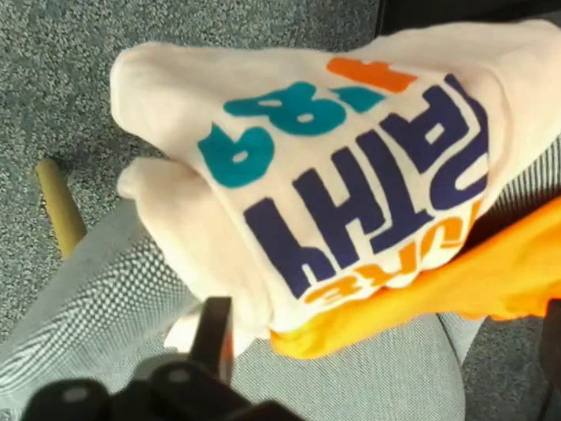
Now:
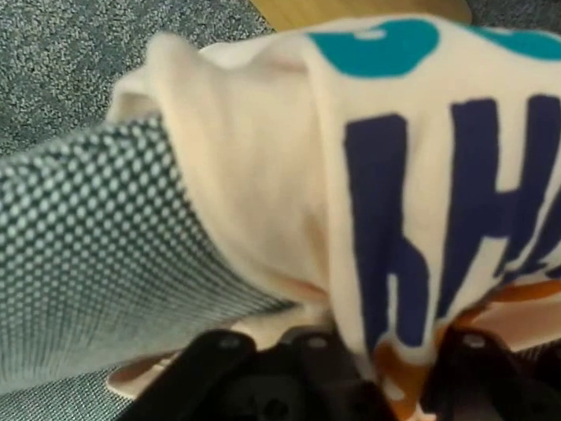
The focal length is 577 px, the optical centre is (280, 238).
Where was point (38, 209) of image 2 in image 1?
[113, 291]
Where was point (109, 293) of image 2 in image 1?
[162, 308]
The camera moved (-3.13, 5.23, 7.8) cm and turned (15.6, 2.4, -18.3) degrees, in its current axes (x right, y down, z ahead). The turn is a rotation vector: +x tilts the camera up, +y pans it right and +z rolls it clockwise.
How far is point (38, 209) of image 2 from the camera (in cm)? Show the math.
Same point in image 1: (113, 291)
Lens distortion: small
With the camera's turn undone = (113, 291) rotated by (-15.6, -2.4, 18.3) degrees = (43, 392)
Shift in y = 392 - 209 = 183 px
Pixels from centre = 392 - 238 = 154 px
Depth = (focal length × move down - pixels from centre × move ahead) / shift = (577 × 5.23 - 154 × 7.8) / 183 = (3017.71 - 1201.2) / 183 = 1816.51 / 183 = 9.9 cm
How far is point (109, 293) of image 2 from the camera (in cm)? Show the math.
Same point in image 1: (162, 308)
Lens distortion: small
With the camera's turn undone = (162, 308) rotated by (-15.6, -2.4, 18.3) degrees = (85, 427)
Shift in y = 427 - 293 = 134 px
Pixels from centre = 427 - 238 = 189 px
Depth = (focal length × move down - pixels from centre × move ahead) / shift = (577 × 5.23 - 189 × 7.8) / 134 = (3017.71 - 1474.2) / 134 = 1543.51 / 134 = 11.5 cm
